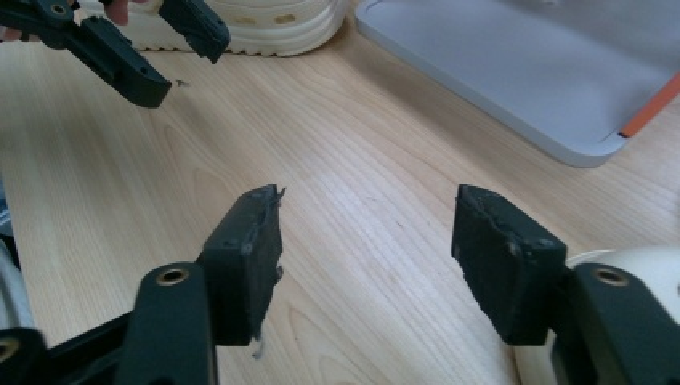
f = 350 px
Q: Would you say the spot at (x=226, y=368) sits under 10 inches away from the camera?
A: Yes
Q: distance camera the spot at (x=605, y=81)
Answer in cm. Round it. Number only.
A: 25
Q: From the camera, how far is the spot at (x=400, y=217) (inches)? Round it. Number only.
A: 8
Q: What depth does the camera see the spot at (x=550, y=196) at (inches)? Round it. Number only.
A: 8
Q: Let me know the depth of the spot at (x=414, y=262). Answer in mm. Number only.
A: 200
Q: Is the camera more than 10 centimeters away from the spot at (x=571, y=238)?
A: Yes
